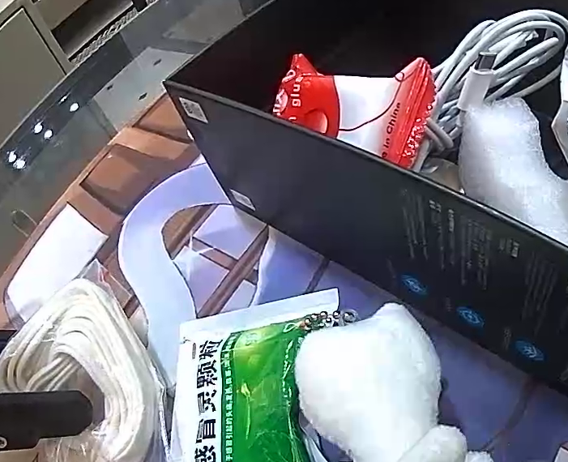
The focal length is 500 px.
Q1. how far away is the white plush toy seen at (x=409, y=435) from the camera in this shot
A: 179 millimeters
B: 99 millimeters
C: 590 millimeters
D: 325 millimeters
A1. B

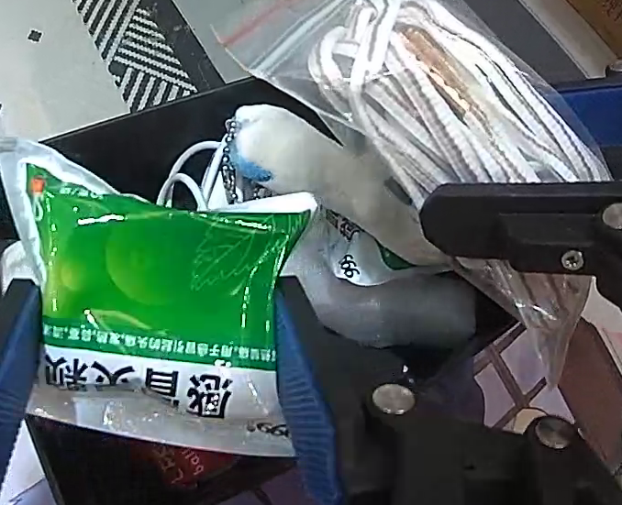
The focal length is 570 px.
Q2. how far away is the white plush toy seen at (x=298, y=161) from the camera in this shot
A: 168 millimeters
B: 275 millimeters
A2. A

